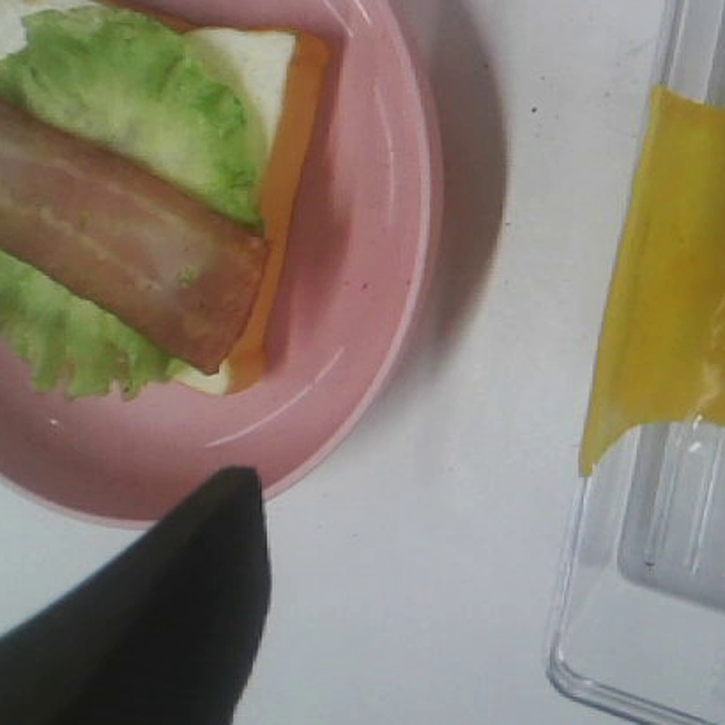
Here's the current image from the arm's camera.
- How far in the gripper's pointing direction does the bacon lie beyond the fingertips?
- 16.2 centimetres or so.
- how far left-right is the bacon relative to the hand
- Estimate: 12.2 centimetres to the left.
